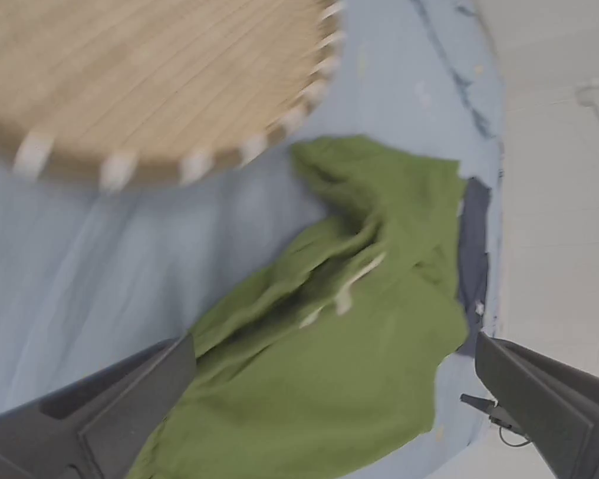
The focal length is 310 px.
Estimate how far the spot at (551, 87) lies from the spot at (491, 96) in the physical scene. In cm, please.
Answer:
around 68.4 cm
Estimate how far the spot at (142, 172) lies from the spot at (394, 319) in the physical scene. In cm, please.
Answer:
around 32.2 cm
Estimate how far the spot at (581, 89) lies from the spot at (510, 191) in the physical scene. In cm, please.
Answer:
around 62.5 cm
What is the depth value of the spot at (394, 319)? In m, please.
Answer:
around 0.351 m
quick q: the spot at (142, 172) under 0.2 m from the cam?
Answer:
yes
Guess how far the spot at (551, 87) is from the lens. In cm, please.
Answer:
around 100.4 cm
